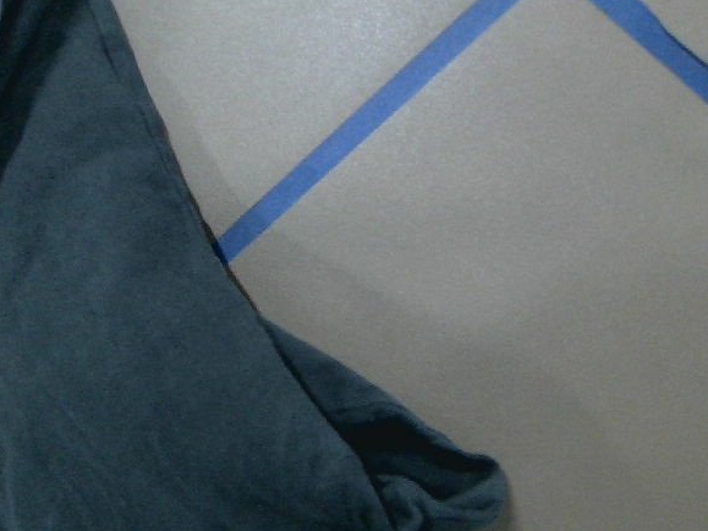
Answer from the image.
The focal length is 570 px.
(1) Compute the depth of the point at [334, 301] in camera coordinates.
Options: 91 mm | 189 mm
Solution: 189 mm
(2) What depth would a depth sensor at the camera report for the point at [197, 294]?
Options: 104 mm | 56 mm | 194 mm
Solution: 194 mm
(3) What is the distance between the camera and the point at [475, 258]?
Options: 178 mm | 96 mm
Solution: 178 mm
